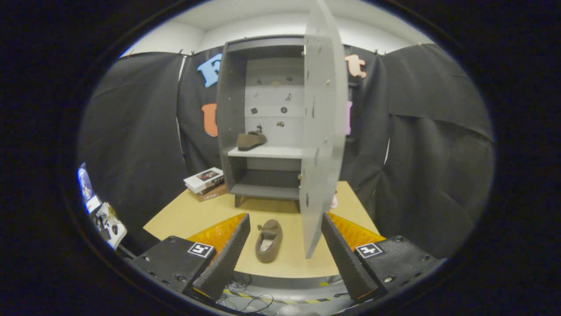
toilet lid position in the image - not in this picture
